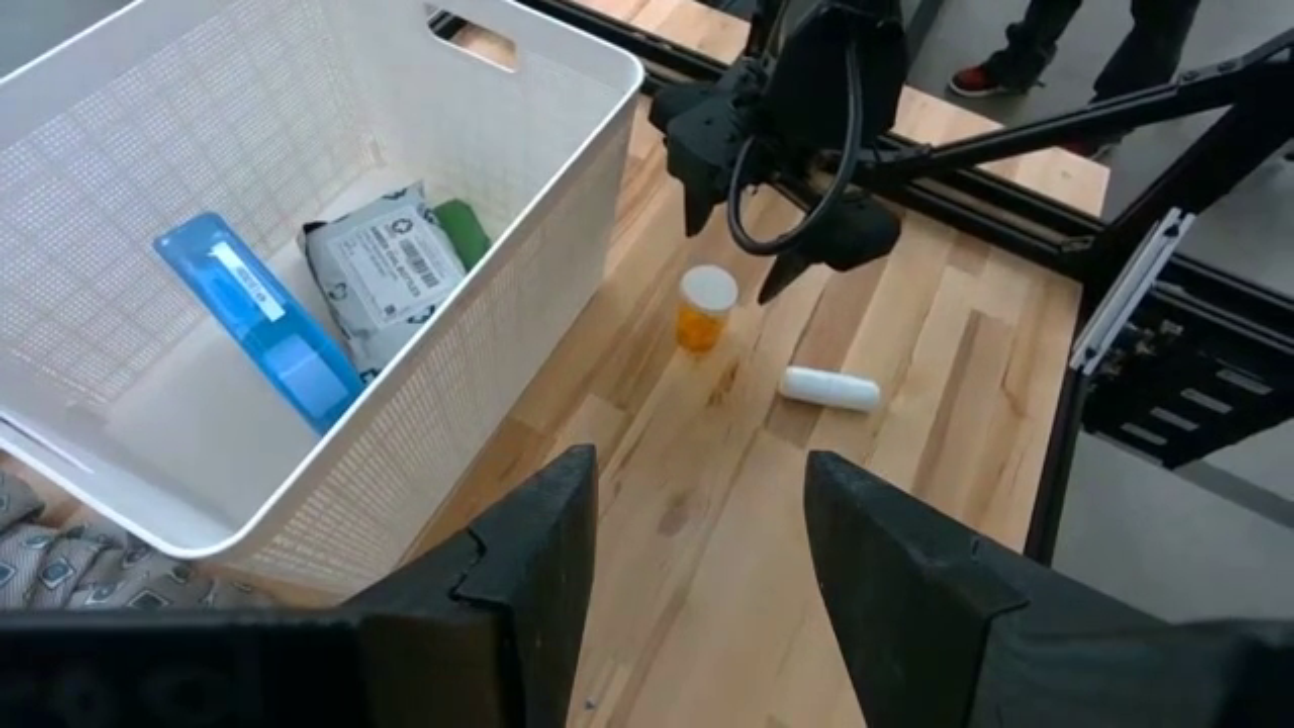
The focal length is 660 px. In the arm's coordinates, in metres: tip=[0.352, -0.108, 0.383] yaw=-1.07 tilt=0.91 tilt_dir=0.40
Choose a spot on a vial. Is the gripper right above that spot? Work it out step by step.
Vial: pixel (704, 306)
Going straight down, the gripper lands at: (597, 702)
Offset right in the picture ≈ 0.067 m
Offset up in the picture ≈ 0.271 m
Picture right, in the arm's axes = (cos(yaw), sin(yaw)) = (cos(-1.07), sin(-1.07)) = (0.480, -0.877)
Picture up, in the arm's axes = (-sin(yaw), cos(yaw)) = (0.877, 0.480)
Move = offset right × picture right + offset up × picture up = 0.067 × (0.480, -0.877) + 0.271 × (0.877, 0.480) = (0.270, 0.071) m
Target = tip + move = (0.352, -0.108) + (0.270, 0.071) = (0.622, -0.037) m
Length of the move = √(0.270² + 0.071²) = 0.279 m
Lined up (within 0.02 m)? 0.279 ≥ 0.02, so no
